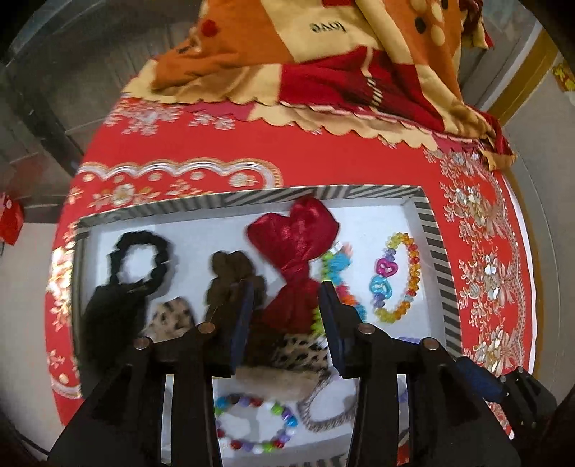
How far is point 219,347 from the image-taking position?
0.071 meters

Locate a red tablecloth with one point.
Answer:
[484,251]

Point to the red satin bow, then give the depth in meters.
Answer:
[295, 251], 0.161 meters

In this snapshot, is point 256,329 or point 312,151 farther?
point 312,151

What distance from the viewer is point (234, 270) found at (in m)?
0.150

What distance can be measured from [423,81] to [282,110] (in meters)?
0.242

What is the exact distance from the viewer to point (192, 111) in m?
0.235

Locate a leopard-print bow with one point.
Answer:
(298, 353)

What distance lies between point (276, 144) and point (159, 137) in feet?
0.472

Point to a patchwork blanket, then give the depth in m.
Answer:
(323, 54), 0.245 m

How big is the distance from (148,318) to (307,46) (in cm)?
38.5

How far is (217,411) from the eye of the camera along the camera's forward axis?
127mm

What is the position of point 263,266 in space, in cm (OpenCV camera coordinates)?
(-1.7, 2.5, 17.5)

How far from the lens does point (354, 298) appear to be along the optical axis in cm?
17.3

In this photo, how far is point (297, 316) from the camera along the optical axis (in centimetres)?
14.8

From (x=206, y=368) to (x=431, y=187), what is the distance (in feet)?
0.965

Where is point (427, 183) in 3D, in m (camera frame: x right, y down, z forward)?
(0.182, -0.066, 0.235)

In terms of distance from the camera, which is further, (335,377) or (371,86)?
(371,86)

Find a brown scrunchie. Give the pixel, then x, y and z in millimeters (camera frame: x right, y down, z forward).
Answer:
[226,280], at (-40, 31, 146)

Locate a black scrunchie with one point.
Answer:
(140, 259)

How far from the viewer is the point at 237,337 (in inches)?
3.14

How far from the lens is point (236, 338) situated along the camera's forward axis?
7.9 cm

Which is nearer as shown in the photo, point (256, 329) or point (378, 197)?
point (256, 329)
